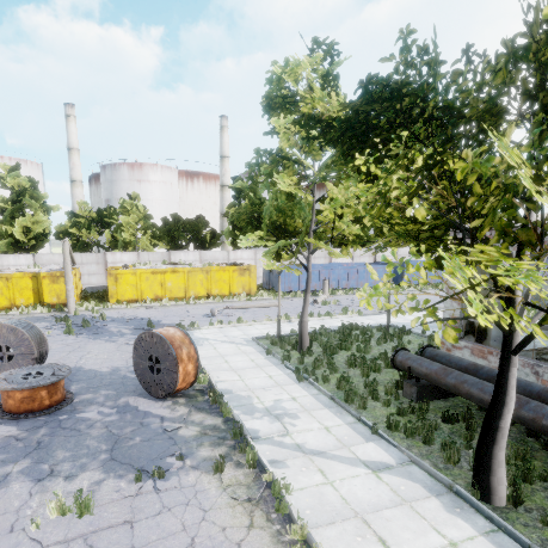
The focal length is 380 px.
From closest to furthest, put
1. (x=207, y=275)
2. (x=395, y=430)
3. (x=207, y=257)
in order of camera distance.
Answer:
(x=395, y=430) < (x=207, y=275) < (x=207, y=257)

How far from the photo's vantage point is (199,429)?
9.23 m

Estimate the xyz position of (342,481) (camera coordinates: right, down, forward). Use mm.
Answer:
(1335, 4096, 7213)

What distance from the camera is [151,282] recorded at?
95.7 ft

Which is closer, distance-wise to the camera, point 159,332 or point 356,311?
point 159,332

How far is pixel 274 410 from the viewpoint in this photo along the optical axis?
409 inches

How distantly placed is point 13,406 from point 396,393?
1081 centimetres

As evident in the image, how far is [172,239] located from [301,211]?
26.8 m

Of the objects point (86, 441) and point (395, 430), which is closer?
point (86, 441)

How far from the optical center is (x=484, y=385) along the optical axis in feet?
29.7

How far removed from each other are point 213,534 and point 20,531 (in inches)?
125

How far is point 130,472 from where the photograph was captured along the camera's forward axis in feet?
24.2

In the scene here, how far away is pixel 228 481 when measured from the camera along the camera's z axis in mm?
7088

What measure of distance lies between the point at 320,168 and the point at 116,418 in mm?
10523

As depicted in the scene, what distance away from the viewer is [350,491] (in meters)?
6.93

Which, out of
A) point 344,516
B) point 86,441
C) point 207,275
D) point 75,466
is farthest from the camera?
point 207,275

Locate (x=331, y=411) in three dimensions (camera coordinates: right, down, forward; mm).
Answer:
(1581, 3836, 10363)

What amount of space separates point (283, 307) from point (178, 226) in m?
19.3

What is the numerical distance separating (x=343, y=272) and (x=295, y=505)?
3008 cm

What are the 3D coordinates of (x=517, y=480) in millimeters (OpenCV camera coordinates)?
(4311, 3681, 6671)

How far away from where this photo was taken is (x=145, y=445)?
8.39 meters

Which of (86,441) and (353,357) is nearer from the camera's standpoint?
(86,441)

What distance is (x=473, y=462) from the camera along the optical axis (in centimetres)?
762
